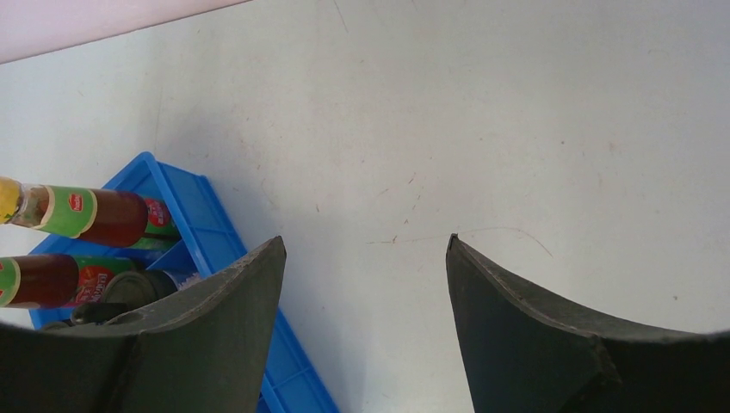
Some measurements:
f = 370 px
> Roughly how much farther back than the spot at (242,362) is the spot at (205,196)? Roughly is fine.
12 inches
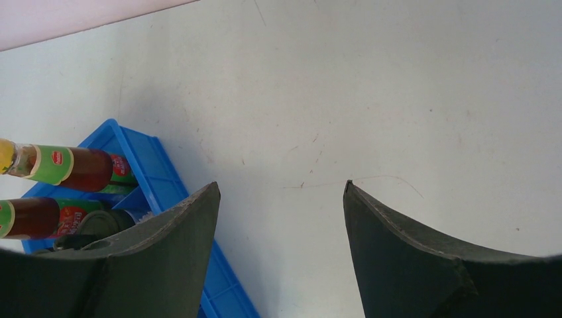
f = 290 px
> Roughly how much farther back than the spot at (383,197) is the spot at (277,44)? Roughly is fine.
3 inches
